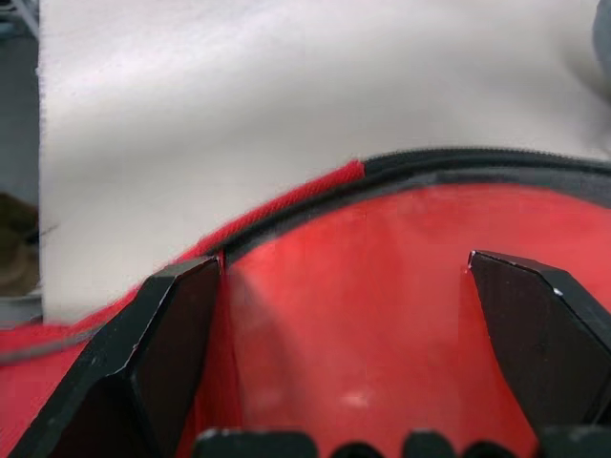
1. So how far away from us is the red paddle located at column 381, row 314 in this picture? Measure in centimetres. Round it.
About 10cm.
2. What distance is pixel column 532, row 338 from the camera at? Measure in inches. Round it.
About 3in.
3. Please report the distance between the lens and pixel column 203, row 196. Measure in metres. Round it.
About 0.14m.
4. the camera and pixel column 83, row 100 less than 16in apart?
Yes.
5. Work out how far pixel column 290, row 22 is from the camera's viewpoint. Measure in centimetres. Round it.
About 20cm.
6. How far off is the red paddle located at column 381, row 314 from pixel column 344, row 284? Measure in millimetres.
About 12mm.
